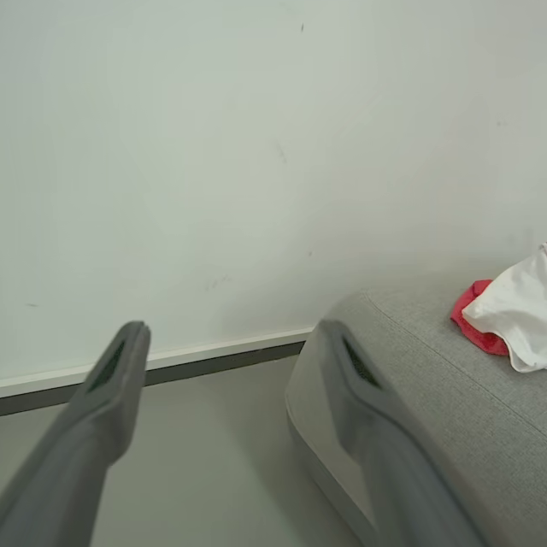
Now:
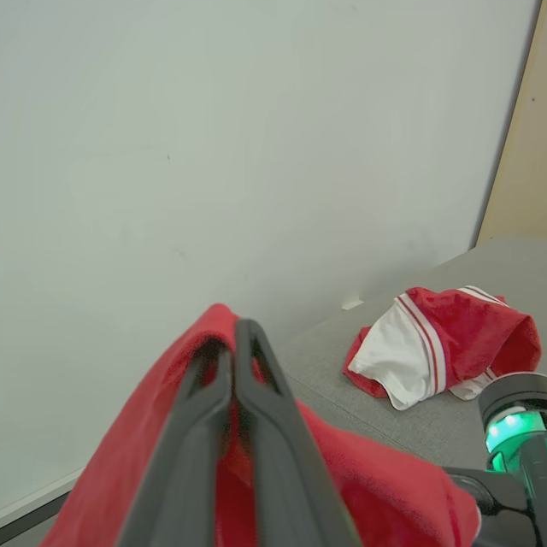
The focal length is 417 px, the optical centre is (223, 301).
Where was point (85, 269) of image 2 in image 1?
[176, 130]
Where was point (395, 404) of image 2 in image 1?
[514, 364]
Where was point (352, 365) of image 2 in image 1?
[469, 309]
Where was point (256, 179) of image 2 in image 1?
[385, 92]
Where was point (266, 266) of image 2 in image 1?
[361, 202]
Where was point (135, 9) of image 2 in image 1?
out of view
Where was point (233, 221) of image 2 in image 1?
[345, 135]
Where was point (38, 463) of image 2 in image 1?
[69, 339]
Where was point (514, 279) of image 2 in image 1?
out of view
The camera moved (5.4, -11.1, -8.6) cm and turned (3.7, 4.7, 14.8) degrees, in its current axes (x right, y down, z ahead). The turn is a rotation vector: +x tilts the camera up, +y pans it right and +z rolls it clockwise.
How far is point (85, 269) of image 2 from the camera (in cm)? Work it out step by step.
In image 1: (176, 130)
Lens distortion: small
Without the rotation = (176, 130) rotated by (-3.7, -4.7, -14.8) degrees = (104, 180)
Disparity in y = 180 - 269 = -89 px
Pixels from centre = 180 - 301 = -121 px
Depth = (focal length * move down - pixels from centre * move ahead) / disparity = (417 * (-11.1) - (-121) * (-8.6)) / (-89) = (-4628.7 - 1040.6) / (-89) = -5669.3 / (-89) = 63.7 cm
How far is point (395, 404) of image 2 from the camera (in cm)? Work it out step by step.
In image 1: (514, 364)
Lens distortion: small
Without the rotation = (514, 364) rotated by (-3.7, -4.7, -14.8) degrees = (477, 318)
Disparity in y = 318 - 404 = -86 px
Pixels from centre = 318 - 301 = 17 px
Depth = (focal length * move down - pixels from centre * move ahead) / disparity = (417 * (-11.1) - 17 * (-8.6)) / (-86) = (-4628.7 - (-146.2)) / (-86) = -4482.5 / (-86) = 52.1 cm
